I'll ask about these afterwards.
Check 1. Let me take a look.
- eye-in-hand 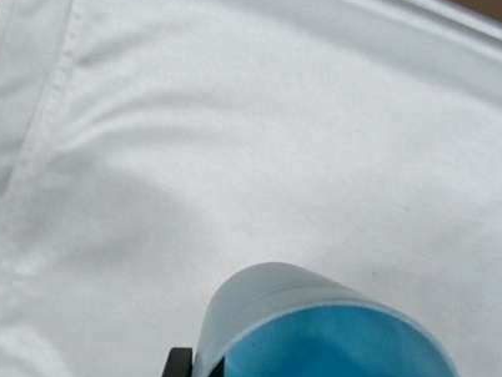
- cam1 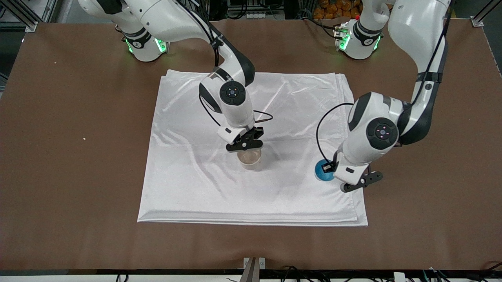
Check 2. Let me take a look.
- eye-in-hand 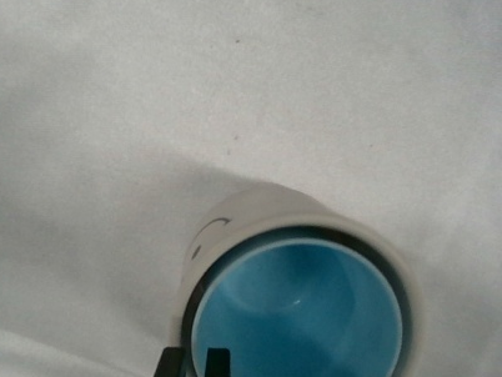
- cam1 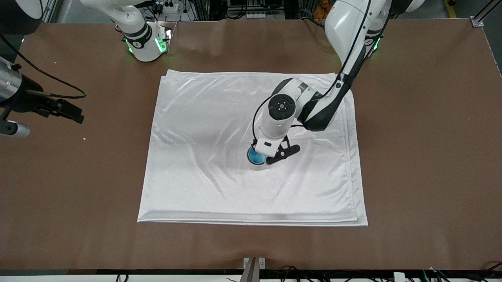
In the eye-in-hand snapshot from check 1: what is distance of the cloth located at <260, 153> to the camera Approximately 31.0cm.
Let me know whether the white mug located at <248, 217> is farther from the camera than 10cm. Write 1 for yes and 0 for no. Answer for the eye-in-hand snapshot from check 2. 1
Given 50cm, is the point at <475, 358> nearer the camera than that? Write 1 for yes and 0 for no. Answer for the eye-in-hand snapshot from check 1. 1
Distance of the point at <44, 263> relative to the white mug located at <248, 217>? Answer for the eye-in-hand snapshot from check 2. About 11.6cm.
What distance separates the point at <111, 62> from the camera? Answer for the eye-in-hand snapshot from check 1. Roughly 29.8cm from the viewpoint.
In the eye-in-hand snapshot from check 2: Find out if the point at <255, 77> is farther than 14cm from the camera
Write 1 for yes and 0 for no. 1
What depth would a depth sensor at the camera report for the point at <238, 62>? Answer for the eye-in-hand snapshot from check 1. Depth: 30.3cm.
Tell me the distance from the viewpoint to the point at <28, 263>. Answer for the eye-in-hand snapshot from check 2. It's 24.0cm away.
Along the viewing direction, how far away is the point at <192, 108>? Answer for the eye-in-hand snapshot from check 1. Roughly 30.5cm from the viewpoint.
